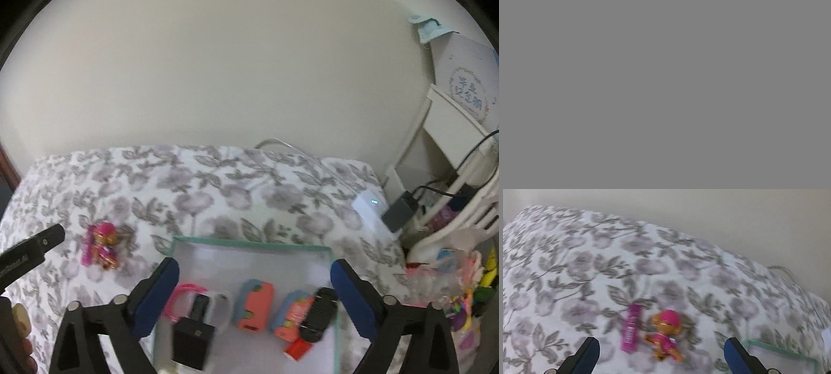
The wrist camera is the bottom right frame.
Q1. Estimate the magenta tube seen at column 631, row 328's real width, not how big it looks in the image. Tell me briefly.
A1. Close to 2.6 cm.

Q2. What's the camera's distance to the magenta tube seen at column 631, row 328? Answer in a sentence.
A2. The magenta tube seen at column 631, row 328 sits about 25.2 cm away.

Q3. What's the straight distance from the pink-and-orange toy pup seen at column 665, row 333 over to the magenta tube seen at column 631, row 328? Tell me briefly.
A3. roughly 5.5 cm

